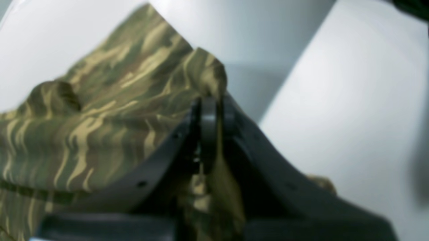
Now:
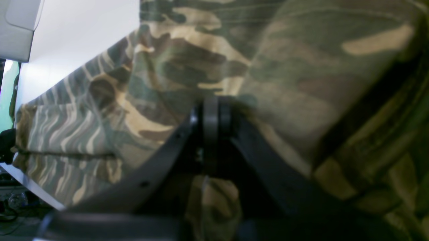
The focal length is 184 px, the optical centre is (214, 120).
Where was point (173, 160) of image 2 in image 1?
on the gripper
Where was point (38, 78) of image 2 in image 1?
out of view
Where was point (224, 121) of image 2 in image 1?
on the gripper
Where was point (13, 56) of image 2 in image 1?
out of view
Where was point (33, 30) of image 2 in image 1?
out of view
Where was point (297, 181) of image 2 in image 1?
on the gripper
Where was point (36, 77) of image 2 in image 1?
out of view
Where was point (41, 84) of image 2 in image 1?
out of view
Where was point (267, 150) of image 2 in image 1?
on the gripper
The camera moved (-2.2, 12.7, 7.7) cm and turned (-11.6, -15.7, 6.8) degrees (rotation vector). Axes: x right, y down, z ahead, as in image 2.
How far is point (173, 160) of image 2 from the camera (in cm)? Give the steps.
Same point in image 1: it moves with the camera, so can't triangulate
Depth by eye ≈ 7.0 cm
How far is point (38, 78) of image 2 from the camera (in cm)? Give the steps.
Same point in image 1: out of view, so can't triangulate
Depth by eye ≈ 43.1 cm
